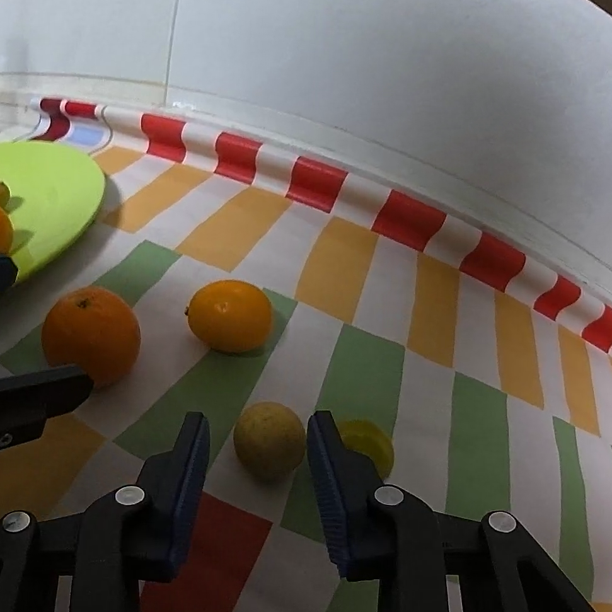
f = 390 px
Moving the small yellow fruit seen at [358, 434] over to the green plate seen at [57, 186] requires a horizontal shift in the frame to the left.
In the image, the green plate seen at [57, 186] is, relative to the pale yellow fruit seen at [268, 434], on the left.
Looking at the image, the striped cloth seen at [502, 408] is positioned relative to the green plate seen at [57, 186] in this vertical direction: down.
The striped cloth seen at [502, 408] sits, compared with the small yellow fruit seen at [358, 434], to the right in the photo.
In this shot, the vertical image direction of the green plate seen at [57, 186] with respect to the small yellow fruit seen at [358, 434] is up.
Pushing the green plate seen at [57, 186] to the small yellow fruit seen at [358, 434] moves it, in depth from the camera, closer
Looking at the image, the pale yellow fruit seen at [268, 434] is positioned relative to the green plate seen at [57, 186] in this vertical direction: down.
